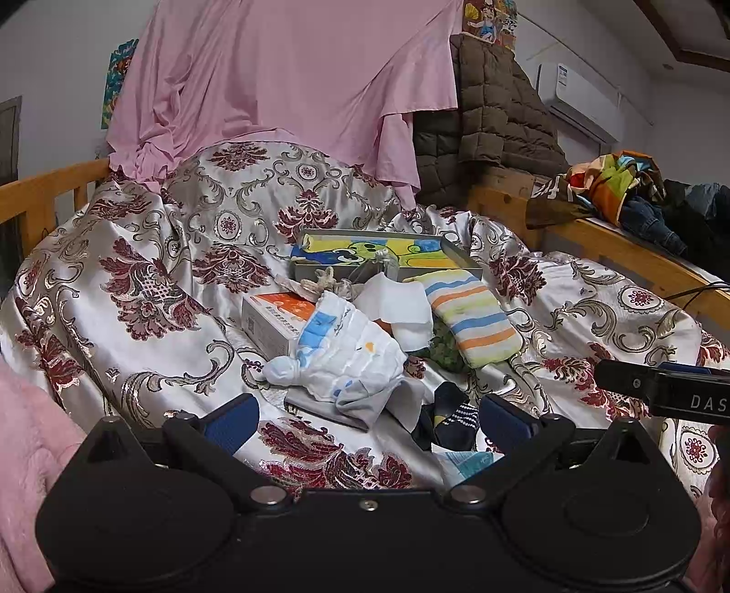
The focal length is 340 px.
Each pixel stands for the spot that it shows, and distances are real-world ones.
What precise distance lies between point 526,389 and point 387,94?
40.64 inches

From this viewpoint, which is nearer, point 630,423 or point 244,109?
point 630,423

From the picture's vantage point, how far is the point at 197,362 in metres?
0.29

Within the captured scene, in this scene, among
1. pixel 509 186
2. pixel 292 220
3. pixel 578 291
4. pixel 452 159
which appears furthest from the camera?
pixel 452 159

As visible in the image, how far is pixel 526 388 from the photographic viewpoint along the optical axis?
36.2 centimetres

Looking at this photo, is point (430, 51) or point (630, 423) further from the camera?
point (430, 51)

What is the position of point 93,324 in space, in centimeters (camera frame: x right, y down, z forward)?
(-25.8, 0.9, 24.3)

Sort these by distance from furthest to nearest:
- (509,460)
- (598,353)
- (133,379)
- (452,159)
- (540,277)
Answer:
(452,159)
(540,277)
(598,353)
(133,379)
(509,460)

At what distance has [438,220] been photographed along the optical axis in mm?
904

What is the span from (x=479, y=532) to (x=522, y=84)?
1.41m

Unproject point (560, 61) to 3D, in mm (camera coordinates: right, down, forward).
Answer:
(1158, -1537, 1389)

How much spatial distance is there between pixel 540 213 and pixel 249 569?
0.88m

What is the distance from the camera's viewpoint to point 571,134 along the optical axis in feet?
5.46

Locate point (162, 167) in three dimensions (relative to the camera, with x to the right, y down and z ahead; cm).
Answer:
(-61.3, -43.6, 80.8)

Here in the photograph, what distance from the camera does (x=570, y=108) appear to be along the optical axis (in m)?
1.40

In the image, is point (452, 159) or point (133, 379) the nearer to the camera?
point (133, 379)

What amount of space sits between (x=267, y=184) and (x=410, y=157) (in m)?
0.48

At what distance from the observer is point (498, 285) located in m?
0.64

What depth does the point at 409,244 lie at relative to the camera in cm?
82.7

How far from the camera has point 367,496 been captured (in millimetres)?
61

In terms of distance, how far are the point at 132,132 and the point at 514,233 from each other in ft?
4.28

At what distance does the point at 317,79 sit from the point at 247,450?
1318 millimetres

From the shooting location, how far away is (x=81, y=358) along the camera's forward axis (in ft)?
0.69
